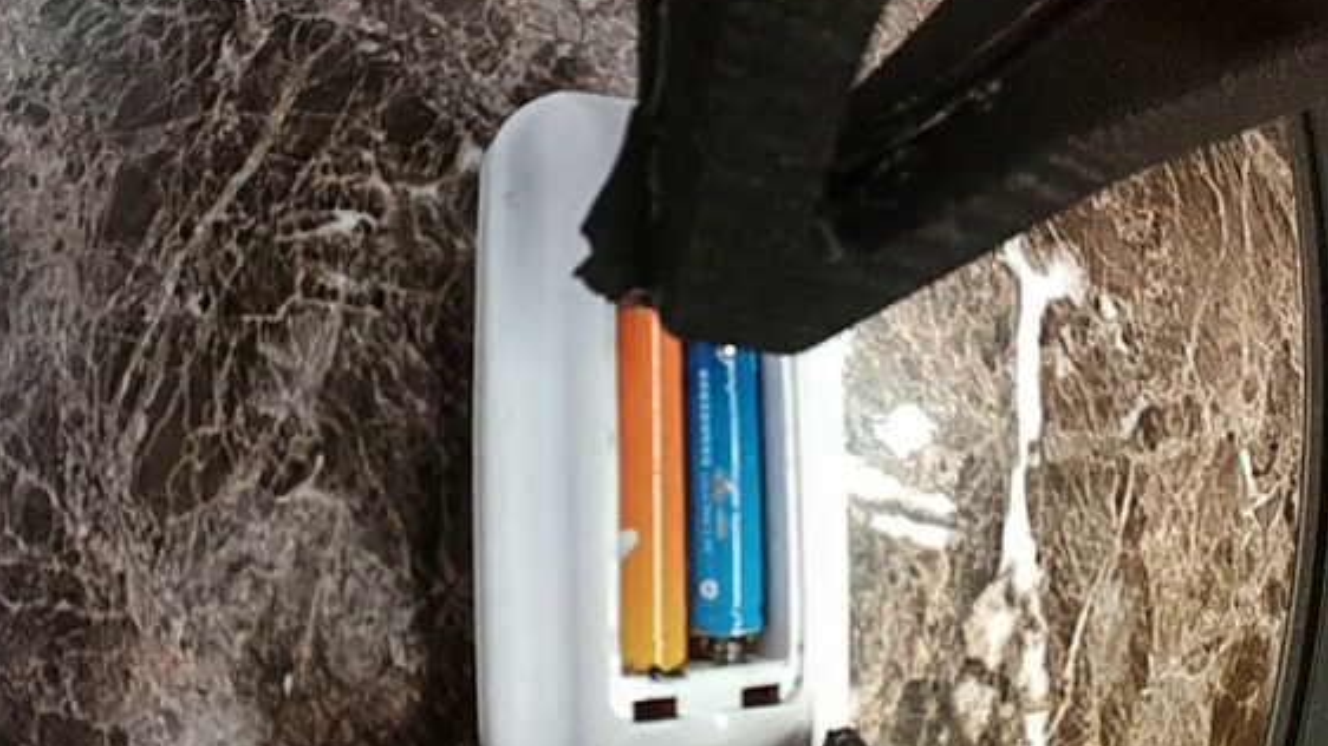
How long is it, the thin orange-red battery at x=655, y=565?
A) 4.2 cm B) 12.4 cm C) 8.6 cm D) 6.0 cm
A) 4.2 cm
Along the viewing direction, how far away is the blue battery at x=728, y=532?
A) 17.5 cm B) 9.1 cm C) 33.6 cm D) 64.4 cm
B) 9.1 cm
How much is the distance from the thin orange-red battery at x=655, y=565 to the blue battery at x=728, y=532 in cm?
0.9 cm
